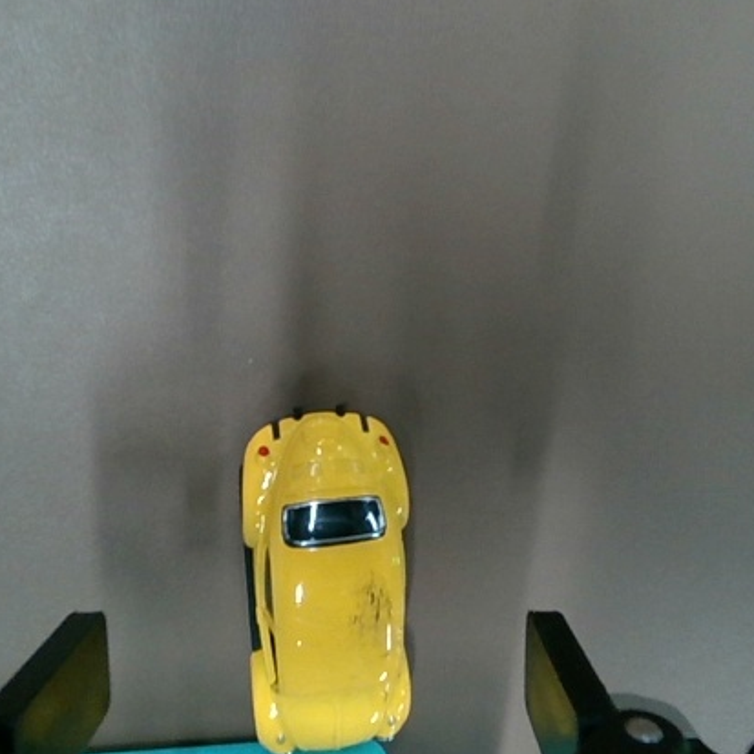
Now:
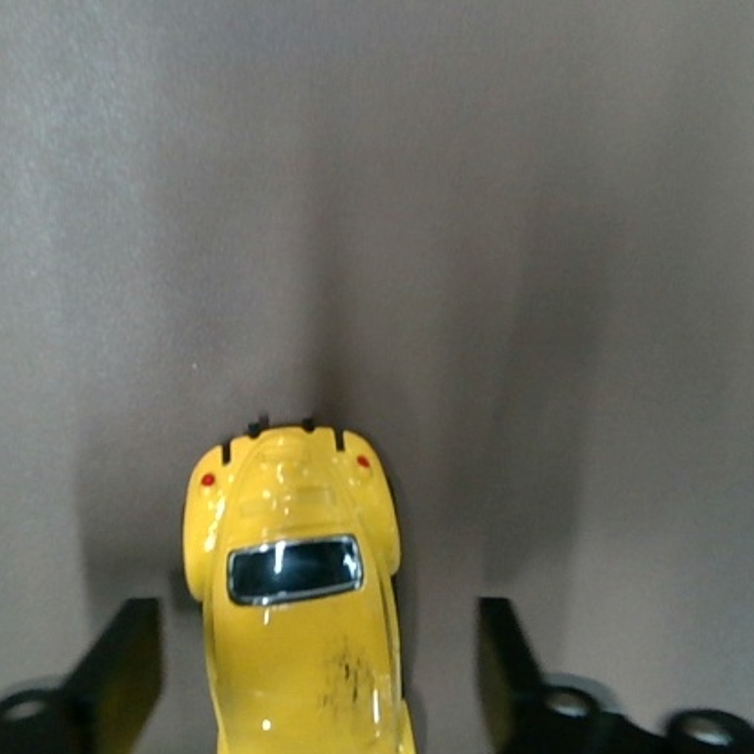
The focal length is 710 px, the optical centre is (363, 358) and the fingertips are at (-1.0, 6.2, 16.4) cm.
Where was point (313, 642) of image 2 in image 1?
[347, 576]
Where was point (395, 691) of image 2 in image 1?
[403, 613]
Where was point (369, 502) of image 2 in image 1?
[388, 472]
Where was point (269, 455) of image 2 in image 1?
[310, 433]
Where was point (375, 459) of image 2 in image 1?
[391, 438]
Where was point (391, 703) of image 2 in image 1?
[401, 623]
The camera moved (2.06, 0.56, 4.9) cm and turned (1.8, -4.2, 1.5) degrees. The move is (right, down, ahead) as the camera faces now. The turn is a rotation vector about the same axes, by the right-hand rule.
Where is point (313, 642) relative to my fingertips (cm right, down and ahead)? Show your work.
Same point in image 1: (347, 576)
Lens distortion: small
Without the rotation = (347, 576) rotated by (-1.8, 4.2, -1.5) degrees = (405, 601)
Shift in x = 405 - 313 = 92 px
Pixels from centre = 405 - 363 = 42 px
Depth = (focal length · move right - pixels from centre · move ahead) / shift = (710 · 2.06 - 42 · 4.9) / 92 = (1462.6 - 205.8) / 92 = 1256.8 / 92 = 13.7 cm
Right of the camera = (x - centre x) · depth / focal length = (313 - 363) · 13.7 / 710 = -1.0 cm
Down from the camera = (y - centre y) · depth / focal length = (642 - 358) · 13.7 / 710 = 5.5 cm
Offset = (right, down, depth) - fingertips = (-1.0, 5.5, 13.7) - (-1.0, 6.2, 16.4) = (0.0, -0.7, -2.7) cm
Would the fingertips close on that exact spot? maybe
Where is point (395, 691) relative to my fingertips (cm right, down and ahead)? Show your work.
Same point in image 1: (403, 613)
Lens distortion: small
Without the rotation = (403, 613) rotated by (-1.8, 4.2, -1.5) degrees = (463, 639)
Shift in x = 463 - 395 = 68 px
Pixels from centre = 463 - 363 = 100 px
Depth = (focal length · move right - pixels from centre · move ahead) / shift = (710 · 2.06 - 100 · 4.9) / 68 = (1462.6 - 490) / 68 = 972.6 / 68 = 14.3 cm
Right of the camera = (x - centre x) · depth / focal length = (395 - 363) · 14.3 / 710 = 0.6 cm
Down from the camera = (y - centre y) · depth / focal length = (691 - 358) · 14.3 / 710 = 6.7 cm
Offset = (right, down, depth) - fingertips = (0.6, 6.7, 14.3) - (-1.0, 6.2, 16.4) = (1.6, 0.5, -2.1) cm
Would the fingertips close on that exact spot? yes
